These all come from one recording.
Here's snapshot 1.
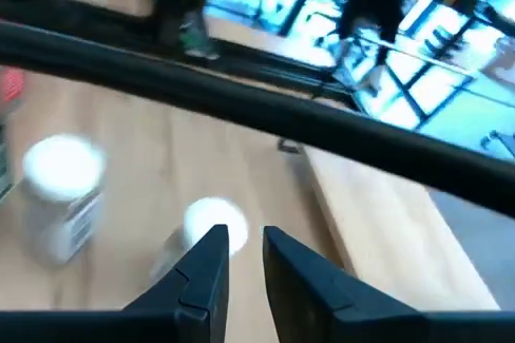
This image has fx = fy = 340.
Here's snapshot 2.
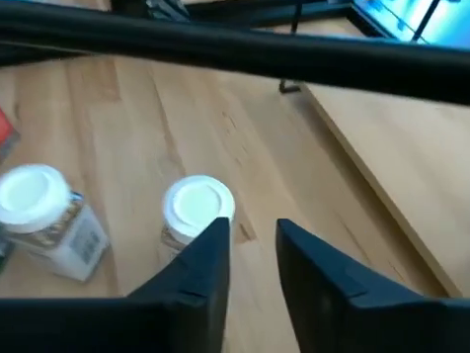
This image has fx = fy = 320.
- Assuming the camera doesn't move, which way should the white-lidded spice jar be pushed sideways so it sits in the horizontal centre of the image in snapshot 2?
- Right
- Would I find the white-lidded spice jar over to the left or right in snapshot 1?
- Left
